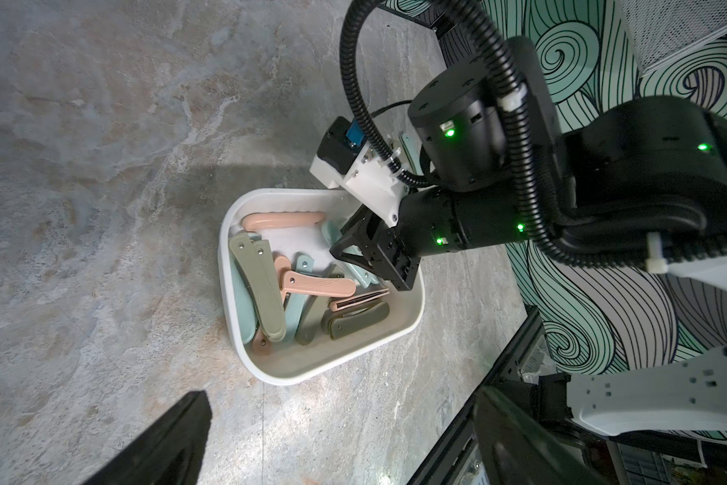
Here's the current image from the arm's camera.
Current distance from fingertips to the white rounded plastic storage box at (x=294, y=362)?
179 millimeters.
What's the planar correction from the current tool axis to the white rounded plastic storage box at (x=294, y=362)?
Left 43 millimeters / down 122 millimeters.
